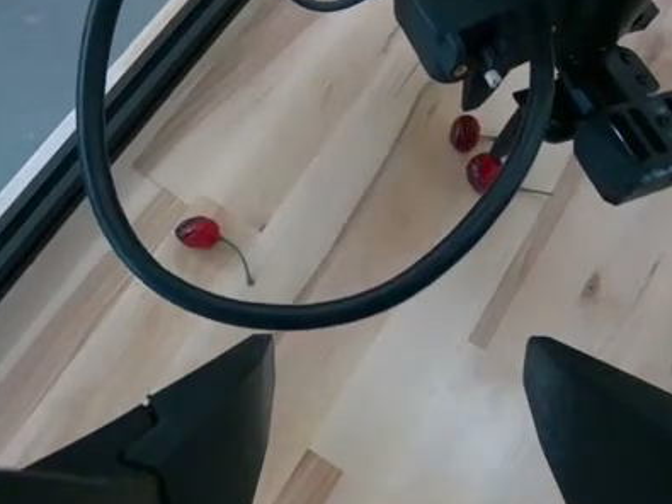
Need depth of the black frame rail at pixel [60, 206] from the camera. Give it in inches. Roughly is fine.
Somewhere near 12 inches.
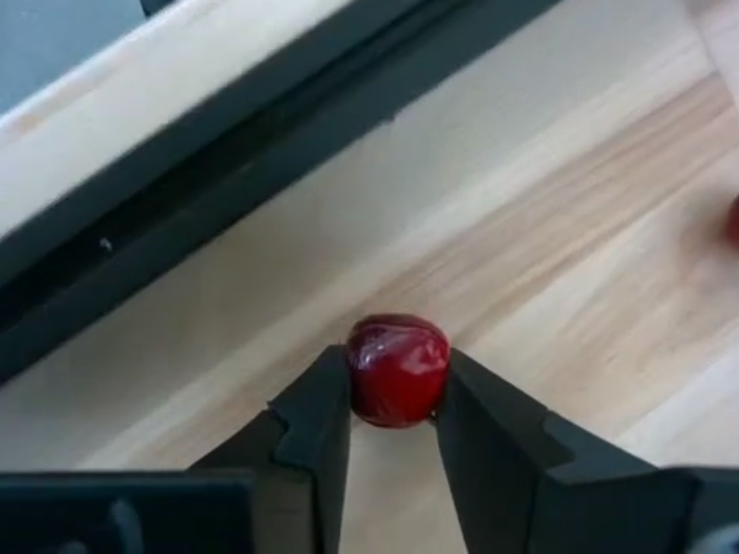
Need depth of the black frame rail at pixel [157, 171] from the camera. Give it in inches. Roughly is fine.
Somewhere near 3 inches.
